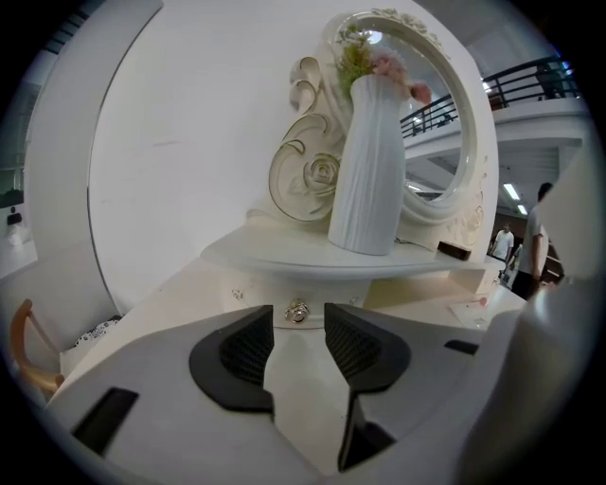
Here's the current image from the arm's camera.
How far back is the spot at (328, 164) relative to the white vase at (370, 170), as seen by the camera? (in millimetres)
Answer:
~62 millimetres.
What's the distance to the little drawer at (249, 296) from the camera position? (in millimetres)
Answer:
~132 millimetres.
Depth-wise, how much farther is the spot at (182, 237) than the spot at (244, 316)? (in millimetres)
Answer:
~160 millimetres.
